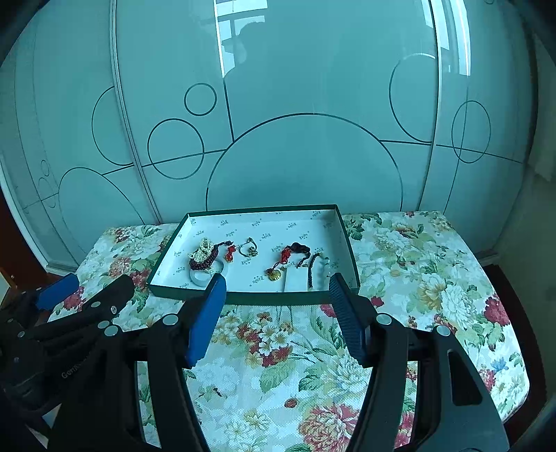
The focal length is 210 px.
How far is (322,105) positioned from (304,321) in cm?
38.3

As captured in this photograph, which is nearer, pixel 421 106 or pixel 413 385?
pixel 413 385

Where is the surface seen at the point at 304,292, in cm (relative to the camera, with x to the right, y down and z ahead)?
(3.5, 9.0, 27.2)

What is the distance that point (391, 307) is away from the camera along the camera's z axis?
26.8cm

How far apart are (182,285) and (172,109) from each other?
14.16 inches

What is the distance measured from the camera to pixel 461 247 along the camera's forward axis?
1.095ft

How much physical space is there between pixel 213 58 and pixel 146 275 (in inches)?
17.60

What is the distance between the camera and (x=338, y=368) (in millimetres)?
211

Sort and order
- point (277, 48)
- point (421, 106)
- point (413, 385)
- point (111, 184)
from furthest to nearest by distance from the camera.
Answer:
point (111, 184), point (421, 106), point (277, 48), point (413, 385)

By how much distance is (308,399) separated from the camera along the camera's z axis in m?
0.182

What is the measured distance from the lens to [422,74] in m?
0.298

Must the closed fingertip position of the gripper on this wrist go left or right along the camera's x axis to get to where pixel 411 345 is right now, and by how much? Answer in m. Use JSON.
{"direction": "right", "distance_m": 0.052}

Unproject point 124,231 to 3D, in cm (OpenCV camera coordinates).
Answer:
(-43.5, 1.9, 49.3)

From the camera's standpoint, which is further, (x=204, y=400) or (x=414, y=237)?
(x=414, y=237)

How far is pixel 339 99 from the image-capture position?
360 millimetres

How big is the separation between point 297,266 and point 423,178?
40.1 centimetres

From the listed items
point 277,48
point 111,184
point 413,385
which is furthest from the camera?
point 111,184

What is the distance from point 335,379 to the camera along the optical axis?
198mm

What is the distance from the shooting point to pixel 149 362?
5.1 centimetres

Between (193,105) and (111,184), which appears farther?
(111,184)

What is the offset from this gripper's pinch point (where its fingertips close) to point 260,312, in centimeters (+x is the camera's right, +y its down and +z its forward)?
(-2.7, 9.0, 16.1)

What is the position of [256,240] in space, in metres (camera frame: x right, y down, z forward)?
(-0.043, 0.031, 0.418)

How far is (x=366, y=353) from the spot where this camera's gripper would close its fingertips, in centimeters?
7.3

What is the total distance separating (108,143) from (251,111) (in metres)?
0.395

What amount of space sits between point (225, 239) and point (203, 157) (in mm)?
190

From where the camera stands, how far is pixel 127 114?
1.192 ft

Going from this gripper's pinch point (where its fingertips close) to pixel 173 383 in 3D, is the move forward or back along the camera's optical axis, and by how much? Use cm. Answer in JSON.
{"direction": "back", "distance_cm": 8.4}
